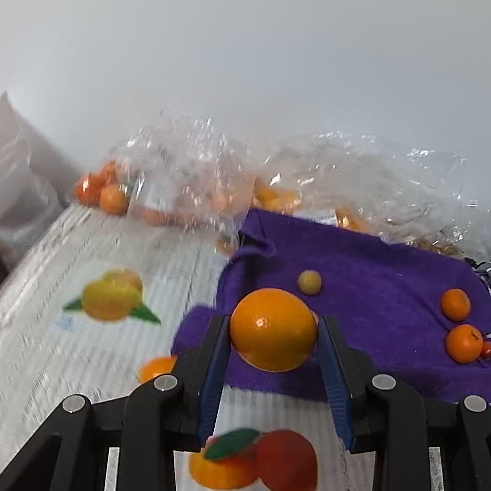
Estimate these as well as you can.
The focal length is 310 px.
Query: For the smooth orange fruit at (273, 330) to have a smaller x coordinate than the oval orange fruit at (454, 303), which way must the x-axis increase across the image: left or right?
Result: right
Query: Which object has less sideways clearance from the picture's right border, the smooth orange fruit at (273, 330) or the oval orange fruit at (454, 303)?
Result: the oval orange fruit
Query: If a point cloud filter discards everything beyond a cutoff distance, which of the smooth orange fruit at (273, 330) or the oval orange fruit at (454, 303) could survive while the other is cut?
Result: the smooth orange fruit
